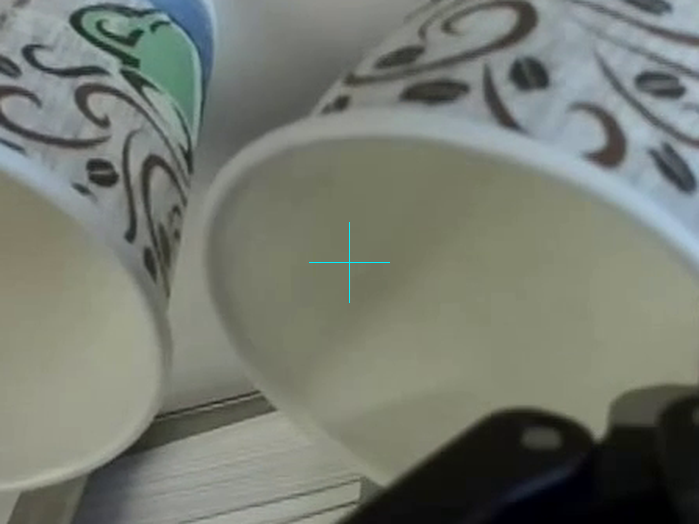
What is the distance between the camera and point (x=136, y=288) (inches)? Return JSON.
{"estimate_in": 8}
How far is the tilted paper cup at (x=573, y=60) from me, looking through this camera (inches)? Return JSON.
{"estimate_in": 6}
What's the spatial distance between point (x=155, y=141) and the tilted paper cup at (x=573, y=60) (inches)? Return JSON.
{"estimate_in": 4}
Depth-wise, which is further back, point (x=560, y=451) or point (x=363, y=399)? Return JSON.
{"estimate": "point (x=363, y=399)"}
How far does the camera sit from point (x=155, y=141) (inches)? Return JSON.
{"estimate_in": 9}
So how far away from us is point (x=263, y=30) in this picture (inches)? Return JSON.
{"estimate_in": 12}
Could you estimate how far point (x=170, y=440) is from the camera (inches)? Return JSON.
{"estimate_in": 15}
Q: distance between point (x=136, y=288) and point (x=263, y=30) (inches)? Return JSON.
{"estimate_in": 5}
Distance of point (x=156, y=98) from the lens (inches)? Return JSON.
{"estimate_in": 9}
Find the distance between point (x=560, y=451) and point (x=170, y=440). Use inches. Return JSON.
{"estimate_in": 11}
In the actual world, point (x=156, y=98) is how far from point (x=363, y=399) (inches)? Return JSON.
{"estimate_in": 3}
